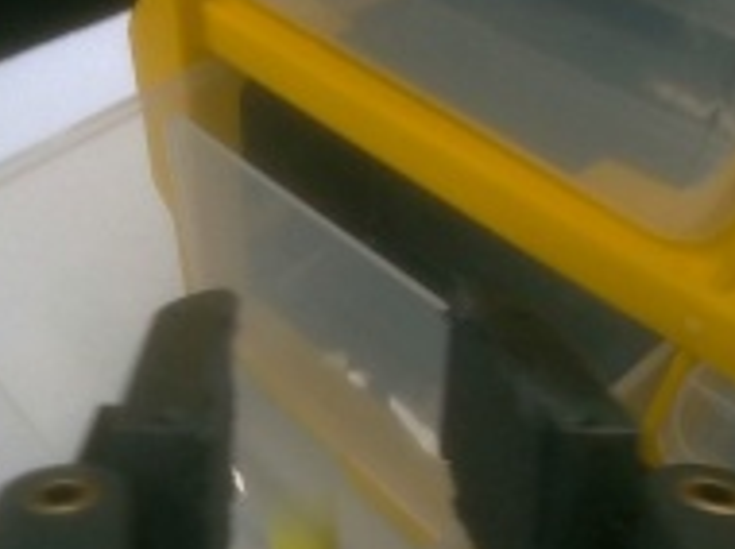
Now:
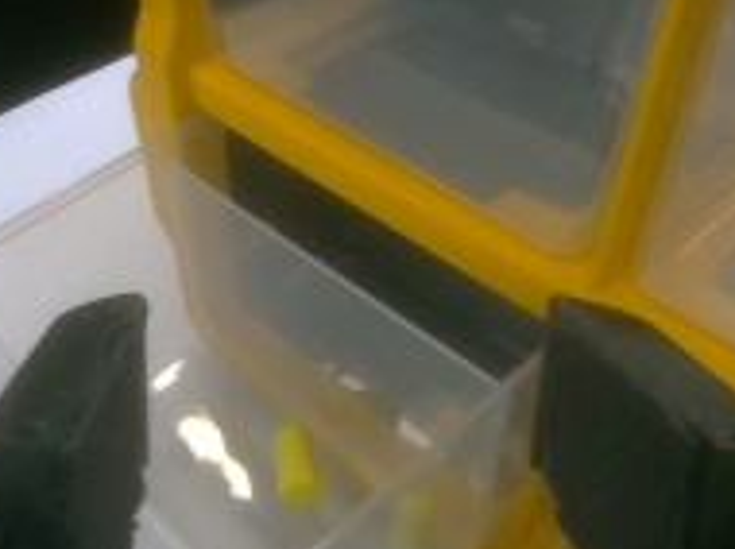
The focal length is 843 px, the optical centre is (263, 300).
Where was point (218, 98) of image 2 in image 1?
[236, 38]
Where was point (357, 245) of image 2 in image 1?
[398, 222]
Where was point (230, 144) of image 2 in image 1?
[247, 96]
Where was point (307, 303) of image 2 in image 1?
[335, 290]
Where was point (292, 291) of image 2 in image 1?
[316, 275]
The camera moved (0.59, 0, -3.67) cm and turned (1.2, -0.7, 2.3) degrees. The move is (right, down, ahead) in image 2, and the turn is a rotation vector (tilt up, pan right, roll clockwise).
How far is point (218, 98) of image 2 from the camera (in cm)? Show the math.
In image 1: (236, 38)
Lens distortion: small
Without the rotation = (236, 38) rotated by (-1.2, 0.7, -2.3) degrees = (236, 58)
Shift in y = 58 - 98 = -40 px
Pixels from centre = 58 - 300 = -242 px
Depth = (focal length * move down - pixels from centre * move ahead) / shift = (843 * 0 - (-242) * (-3.67)) / (-40) = (0 - 888.14) / (-40) = -888.14 / (-40) = 22.2 cm
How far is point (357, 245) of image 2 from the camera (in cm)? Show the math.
In image 1: (398, 222)
Lens distortion: small
Without the rotation = (398, 222) rotated by (-1.2, 0.7, -2.3) degrees = (405, 234)
Shift in x = 405 - 357 = 48 px
Pixels from centre = 405 - 263 = 142 px
Depth = (focal length * move right - pixels from centre * move ahead) / shift = (843 * 0.59 - 142 * (-3.67)) / 48 = (497.37 - (-521.14)) / 48 = 1018.51 / 48 = 21.2 cm
